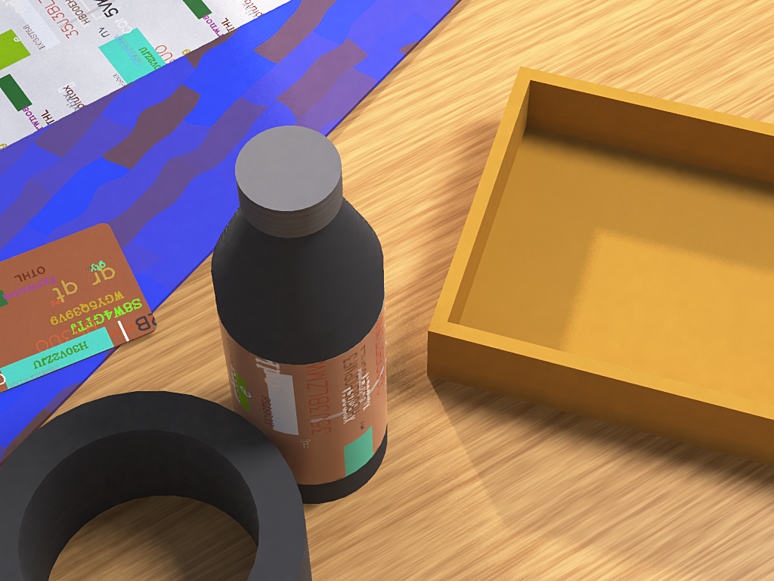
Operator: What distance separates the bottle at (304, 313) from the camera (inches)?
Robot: 20.6 inches
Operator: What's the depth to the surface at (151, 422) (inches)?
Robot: 23.0 inches
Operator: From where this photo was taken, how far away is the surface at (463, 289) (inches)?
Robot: 25.5 inches
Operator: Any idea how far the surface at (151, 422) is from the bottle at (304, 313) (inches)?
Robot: 3.5 inches
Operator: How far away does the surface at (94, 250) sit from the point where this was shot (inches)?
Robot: 26.7 inches
